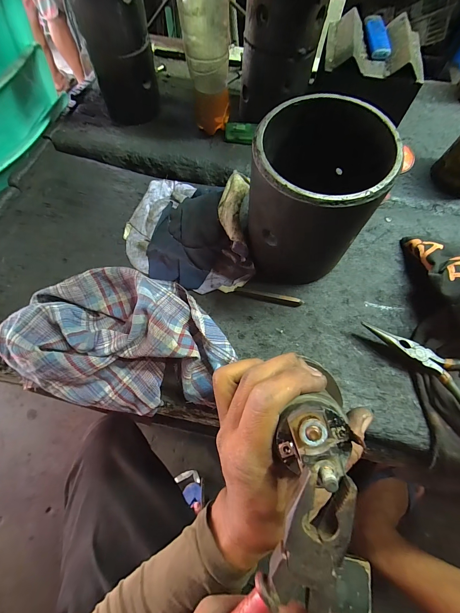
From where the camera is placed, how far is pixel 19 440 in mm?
982

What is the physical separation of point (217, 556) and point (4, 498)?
1121 millimetres

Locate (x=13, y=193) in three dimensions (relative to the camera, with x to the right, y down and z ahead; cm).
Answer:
(-26.8, -13.9, 33.6)

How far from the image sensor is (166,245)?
0.316 meters

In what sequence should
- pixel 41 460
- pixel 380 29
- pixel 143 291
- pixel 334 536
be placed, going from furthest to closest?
1. pixel 41 460
2. pixel 380 29
3. pixel 143 291
4. pixel 334 536

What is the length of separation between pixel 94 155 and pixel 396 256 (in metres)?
0.422

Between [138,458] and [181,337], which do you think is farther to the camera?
[138,458]

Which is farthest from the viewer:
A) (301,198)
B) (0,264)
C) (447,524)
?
(447,524)

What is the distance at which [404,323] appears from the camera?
0.936 ft

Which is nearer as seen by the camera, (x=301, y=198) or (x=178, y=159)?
(x=301, y=198)

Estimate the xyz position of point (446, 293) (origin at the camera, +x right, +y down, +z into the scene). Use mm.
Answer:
(203, -12, 254)

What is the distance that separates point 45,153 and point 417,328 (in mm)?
505

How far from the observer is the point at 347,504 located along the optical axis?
14.0 cm

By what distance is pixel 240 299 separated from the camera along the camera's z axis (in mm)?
297

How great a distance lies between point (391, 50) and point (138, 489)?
682 millimetres

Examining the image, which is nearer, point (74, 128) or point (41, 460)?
point (74, 128)

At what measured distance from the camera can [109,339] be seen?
0.798 ft

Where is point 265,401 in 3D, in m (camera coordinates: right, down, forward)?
(0.021, 0.057, 0.163)

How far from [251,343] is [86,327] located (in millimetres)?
162

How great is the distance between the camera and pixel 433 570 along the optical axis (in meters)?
0.380

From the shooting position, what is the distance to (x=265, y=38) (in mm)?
303

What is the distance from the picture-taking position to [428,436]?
236mm

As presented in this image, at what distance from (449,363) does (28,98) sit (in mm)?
629
